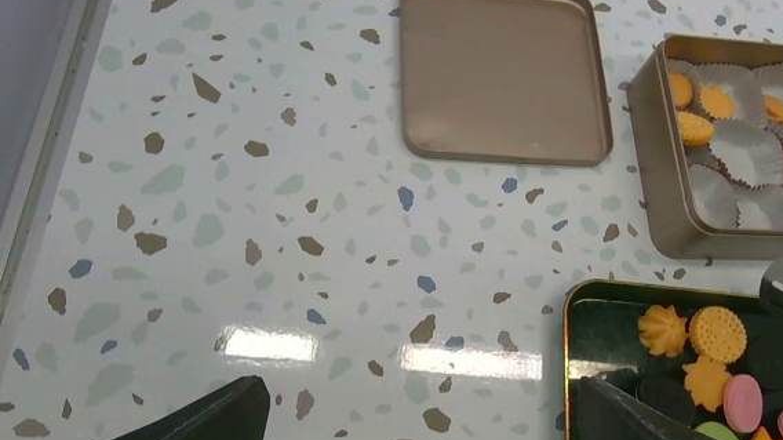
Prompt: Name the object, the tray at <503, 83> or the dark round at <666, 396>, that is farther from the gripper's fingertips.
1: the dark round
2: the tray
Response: 2

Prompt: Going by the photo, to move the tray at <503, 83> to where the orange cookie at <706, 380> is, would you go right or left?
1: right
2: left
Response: 1

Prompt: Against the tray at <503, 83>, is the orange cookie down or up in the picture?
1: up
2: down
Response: 2

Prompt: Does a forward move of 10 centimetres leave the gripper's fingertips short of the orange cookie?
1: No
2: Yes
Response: 2

